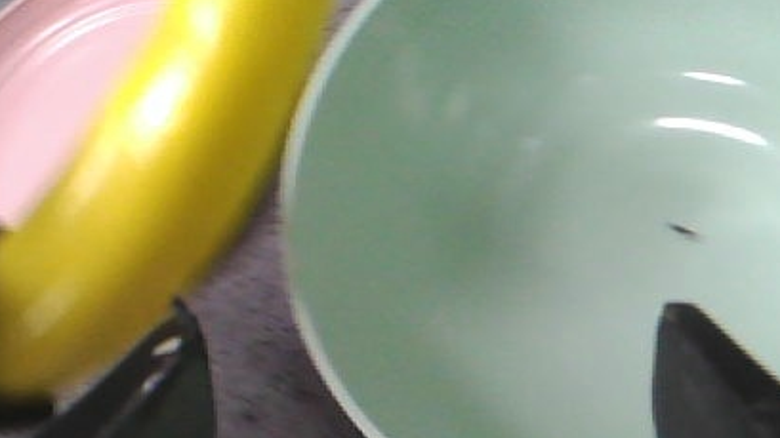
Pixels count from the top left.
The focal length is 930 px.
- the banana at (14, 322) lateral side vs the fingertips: left
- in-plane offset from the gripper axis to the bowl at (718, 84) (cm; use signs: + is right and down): 11, 3
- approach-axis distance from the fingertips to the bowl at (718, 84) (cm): 21
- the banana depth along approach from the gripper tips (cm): 9
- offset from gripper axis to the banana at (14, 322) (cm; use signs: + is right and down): -9, 5
